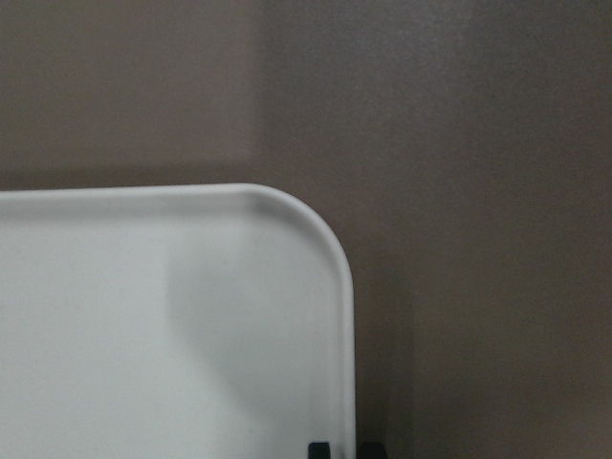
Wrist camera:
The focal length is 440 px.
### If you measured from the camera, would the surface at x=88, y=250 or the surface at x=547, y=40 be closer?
surface at x=547, y=40

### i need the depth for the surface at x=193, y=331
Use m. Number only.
0.148

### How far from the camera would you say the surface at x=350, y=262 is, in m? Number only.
0.144

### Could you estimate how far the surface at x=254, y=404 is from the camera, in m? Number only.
0.146

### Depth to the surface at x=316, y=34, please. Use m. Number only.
0.140

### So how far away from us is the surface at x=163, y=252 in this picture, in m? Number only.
0.149

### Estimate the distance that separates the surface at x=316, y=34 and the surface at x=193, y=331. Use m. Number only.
0.104

